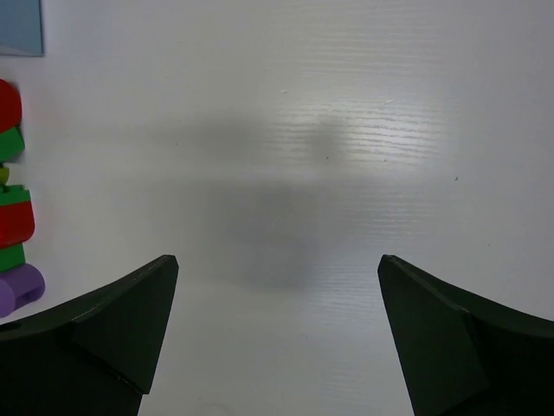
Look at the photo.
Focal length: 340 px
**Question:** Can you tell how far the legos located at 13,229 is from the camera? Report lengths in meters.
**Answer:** The camera is 0.279 m from the legos located at 13,229.

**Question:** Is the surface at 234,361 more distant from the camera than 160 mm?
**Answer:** Yes

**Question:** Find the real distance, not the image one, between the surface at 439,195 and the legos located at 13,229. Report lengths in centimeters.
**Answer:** They're about 34.1 cm apart.

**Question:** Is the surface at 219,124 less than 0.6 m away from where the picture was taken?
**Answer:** Yes

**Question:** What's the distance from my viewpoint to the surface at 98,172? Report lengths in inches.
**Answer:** It's roughly 11.0 in from the lens.

